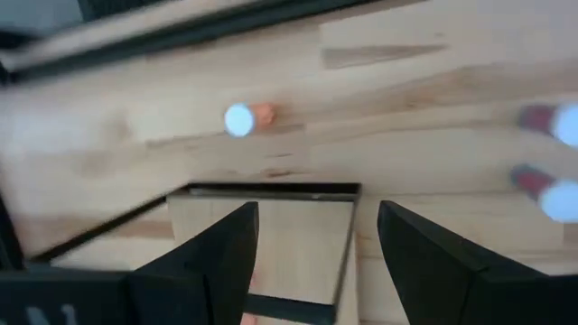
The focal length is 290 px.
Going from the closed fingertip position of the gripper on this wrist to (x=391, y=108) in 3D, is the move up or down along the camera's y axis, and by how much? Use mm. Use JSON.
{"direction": "up", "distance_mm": 70}

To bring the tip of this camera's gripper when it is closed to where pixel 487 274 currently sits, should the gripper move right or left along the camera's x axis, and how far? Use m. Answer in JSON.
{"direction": "right", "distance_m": 0.028}

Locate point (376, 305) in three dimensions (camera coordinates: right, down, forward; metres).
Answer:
(0.099, 0.159, 0.318)

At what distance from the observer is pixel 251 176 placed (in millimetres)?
336

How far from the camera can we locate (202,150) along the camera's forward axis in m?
0.352

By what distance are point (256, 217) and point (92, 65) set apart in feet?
1.267

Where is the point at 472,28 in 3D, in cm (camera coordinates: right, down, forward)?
(15.2, -11.1, 23.2)

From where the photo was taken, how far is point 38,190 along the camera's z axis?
1.611 ft

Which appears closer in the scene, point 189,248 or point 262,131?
point 189,248

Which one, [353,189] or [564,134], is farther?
[353,189]

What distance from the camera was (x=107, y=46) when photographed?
34.6 centimetres

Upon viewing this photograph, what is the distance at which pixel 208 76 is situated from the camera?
0.325 m

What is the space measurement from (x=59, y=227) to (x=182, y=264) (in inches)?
23.03

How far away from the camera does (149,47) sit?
1.063 ft

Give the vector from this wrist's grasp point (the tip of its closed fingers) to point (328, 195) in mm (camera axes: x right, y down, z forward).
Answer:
(32, 15, 192)

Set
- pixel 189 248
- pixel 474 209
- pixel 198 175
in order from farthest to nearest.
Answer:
pixel 198 175 → pixel 474 209 → pixel 189 248

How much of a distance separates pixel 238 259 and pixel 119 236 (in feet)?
1.482

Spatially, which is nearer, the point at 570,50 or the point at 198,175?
the point at 570,50

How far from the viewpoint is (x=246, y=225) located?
8.3cm

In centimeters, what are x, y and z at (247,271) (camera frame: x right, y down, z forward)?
(-1.2, 3.3, 8.7)

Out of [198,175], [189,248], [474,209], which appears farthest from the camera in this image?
[198,175]

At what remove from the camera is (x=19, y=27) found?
37.5 centimetres

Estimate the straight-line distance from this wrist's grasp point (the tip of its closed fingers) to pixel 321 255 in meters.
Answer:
0.185

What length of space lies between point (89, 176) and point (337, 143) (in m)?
0.384

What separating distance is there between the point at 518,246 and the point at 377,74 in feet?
0.662

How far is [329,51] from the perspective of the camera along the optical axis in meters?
0.274

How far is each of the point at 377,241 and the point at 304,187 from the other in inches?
3.76
